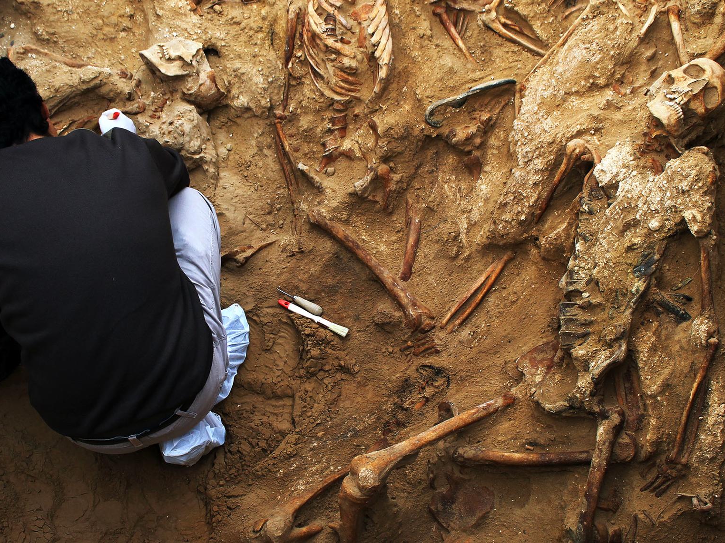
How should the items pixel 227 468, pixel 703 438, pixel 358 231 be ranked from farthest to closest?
pixel 358 231 → pixel 227 468 → pixel 703 438

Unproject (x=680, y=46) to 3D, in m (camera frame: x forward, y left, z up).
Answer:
(2.71, -1.48, 1.05)

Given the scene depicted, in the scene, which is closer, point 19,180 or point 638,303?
point 19,180

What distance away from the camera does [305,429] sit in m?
3.05

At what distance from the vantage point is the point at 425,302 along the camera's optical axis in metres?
3.32

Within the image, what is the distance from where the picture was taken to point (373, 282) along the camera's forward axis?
346cm

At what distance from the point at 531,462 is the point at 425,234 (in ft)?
4.84

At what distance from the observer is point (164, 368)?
2119 mm

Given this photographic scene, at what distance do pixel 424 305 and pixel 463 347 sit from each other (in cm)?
34

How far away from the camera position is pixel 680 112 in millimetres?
2477

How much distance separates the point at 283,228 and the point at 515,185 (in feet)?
4.78

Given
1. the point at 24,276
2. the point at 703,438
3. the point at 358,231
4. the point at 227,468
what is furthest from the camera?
the point at 358,231

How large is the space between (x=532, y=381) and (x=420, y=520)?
2.82 ft

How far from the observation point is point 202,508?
2912mm

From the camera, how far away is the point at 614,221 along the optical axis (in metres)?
2.61

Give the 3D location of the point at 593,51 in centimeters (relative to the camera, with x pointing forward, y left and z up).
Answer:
(295, -118, 113)

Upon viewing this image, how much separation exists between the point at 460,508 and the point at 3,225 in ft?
7.46

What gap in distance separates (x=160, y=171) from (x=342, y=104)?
1.48 metres

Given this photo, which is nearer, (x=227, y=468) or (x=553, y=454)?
(x=553, y=454)

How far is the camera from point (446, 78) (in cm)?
338

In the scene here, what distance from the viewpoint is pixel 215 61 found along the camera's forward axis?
3.59 meters

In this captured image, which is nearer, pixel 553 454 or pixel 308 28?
pixel 553 454

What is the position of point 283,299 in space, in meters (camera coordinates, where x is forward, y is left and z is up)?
(3.39, 0.49, -0.17)
